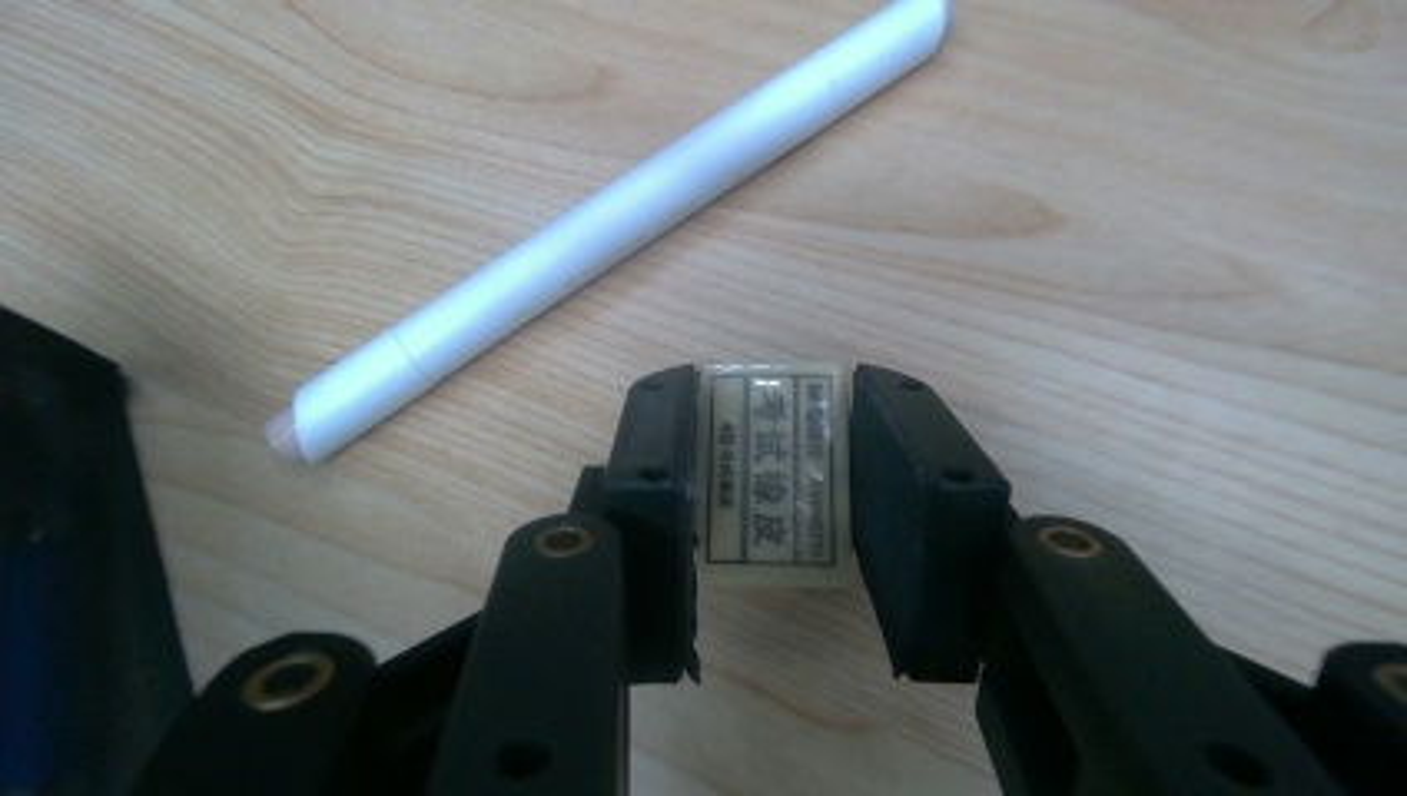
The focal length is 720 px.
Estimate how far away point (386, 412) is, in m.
0.129
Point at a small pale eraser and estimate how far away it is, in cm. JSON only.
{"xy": [774, 406], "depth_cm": 9.2}
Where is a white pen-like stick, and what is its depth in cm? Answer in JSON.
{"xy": [416, 353], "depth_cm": 12.6}
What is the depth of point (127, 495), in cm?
13.1
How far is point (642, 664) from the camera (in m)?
0.079
